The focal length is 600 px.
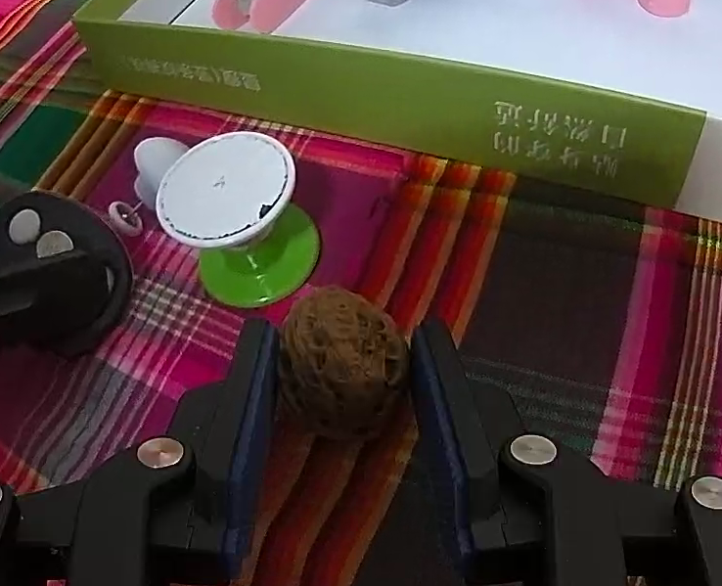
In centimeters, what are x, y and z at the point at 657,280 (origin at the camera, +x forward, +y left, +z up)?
(13.5, -7.3, 0.1)

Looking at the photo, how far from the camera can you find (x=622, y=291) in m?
0.137

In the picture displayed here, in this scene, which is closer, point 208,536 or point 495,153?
point 208,536

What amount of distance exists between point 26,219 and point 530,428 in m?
0.139

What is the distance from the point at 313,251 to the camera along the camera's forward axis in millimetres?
155

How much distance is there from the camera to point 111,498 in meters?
0.073

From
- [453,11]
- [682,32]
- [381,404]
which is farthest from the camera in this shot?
[453,11]

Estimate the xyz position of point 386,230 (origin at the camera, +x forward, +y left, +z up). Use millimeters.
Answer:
(158, -7, 16)

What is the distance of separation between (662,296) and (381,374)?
0.073 m

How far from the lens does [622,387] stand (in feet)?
0.410

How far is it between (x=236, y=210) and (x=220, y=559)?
0.258 feet

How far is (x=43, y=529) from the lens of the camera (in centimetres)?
7.1

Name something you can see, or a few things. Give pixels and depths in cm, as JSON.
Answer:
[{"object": "brown walnut", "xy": [339, 373], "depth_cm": 11.3}]

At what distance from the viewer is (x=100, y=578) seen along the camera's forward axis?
0.060 metres

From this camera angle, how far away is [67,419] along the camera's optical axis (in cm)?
14.4

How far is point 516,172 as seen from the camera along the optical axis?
0.513 feet

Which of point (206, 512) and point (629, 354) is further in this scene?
point (629, 354)

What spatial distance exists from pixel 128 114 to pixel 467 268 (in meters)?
0.137
